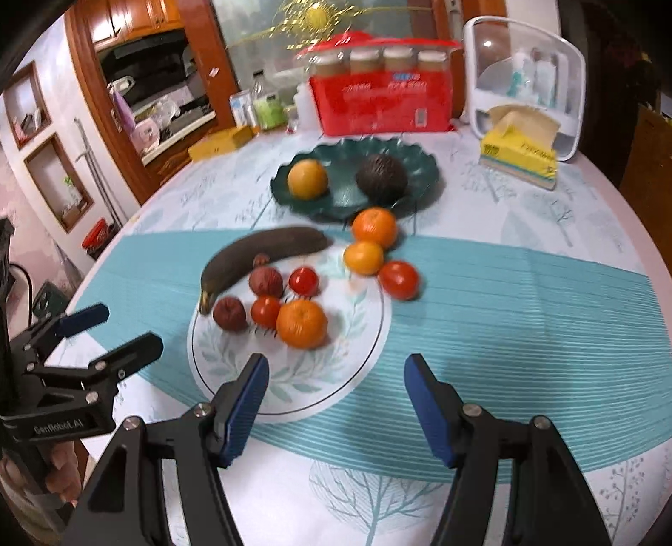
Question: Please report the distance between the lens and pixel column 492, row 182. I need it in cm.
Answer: approx. 32.2 cm

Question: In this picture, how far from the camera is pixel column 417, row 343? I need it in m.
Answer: approx. 0.191 m

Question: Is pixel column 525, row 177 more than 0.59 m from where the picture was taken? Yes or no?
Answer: no

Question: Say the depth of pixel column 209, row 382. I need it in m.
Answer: approx. 0.196 m

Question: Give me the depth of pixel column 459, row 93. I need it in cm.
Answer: approx. 49.8 cm

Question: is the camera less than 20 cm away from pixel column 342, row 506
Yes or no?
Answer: yes

